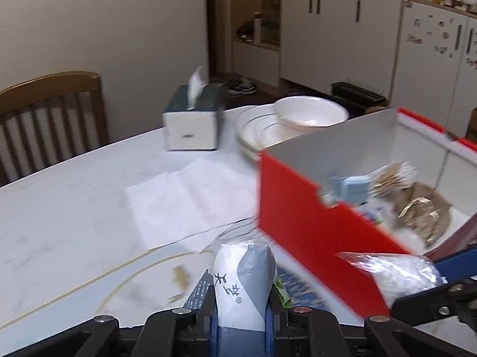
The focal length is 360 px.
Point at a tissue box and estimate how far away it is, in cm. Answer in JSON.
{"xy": [187, 129], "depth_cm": 57.4}
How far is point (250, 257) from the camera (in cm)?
12.7
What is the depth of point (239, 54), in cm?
300.1
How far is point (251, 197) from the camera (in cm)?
48.9
